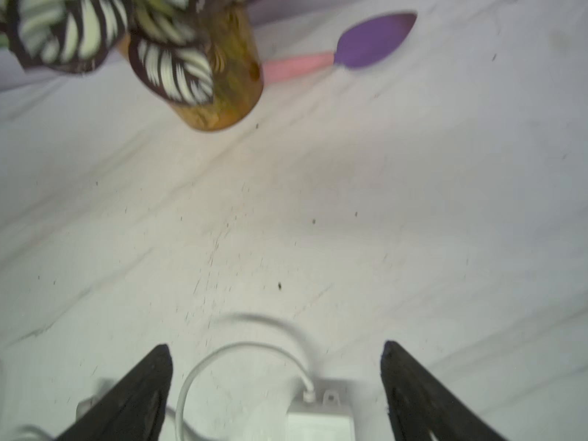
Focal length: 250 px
Q1. Which one is closer up, the spot at pixel (27, 147) or the spot at pixel (270, 162)?
A1. the spot at pixel (270, 162)

Q2. Now find how far the spot at pixel (283, 181) is from the spot at pixel (508, 416). A rough figure will do.
A2. roughly 293 millimeters

Q3. Which one's further back, the spot at pixel (271, 324) or the spot at pixel (33, 124)?
A3. the spot at pixel (33, 124)

Q4. Find the depth of the spot at pixel (283, 181). A rough figure will do.
A4. roughly 317 millimeters

